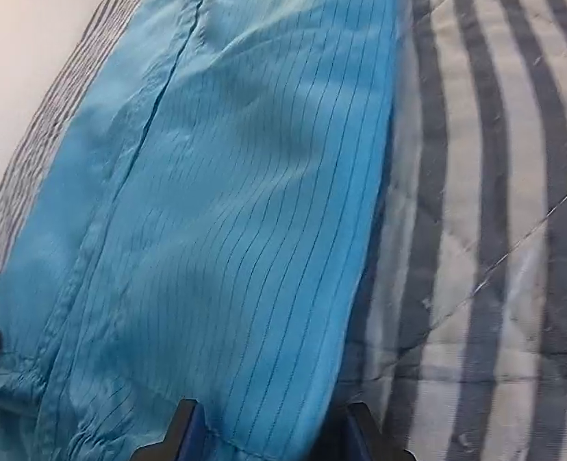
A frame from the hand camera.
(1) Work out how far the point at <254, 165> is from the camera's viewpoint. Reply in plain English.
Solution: Depth: 6.5 inches.
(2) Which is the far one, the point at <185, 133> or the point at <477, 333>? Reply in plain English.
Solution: The point at <185, 133> is the more distant one.
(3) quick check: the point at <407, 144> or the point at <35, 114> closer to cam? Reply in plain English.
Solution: I'd say the point at <407, 144>.
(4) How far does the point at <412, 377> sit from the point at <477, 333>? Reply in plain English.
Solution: Close to 0.9 inches.
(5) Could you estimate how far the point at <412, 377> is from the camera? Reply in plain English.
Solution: Maybe 4.5 inches.
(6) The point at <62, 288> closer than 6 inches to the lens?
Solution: No
